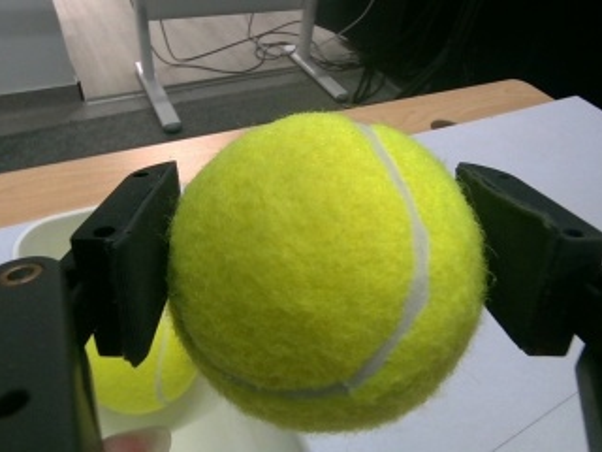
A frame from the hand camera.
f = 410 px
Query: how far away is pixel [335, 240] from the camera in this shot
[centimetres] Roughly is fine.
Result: 7 centimetres
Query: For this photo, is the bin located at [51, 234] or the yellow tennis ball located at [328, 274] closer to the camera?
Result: the yellow tennis ball
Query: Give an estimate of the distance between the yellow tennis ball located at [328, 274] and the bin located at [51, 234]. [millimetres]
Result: 211 millimetres
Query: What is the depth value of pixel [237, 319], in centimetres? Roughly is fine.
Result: 8 centimetres
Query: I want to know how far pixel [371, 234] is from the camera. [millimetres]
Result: 72 millimetres
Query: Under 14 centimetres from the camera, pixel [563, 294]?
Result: yep
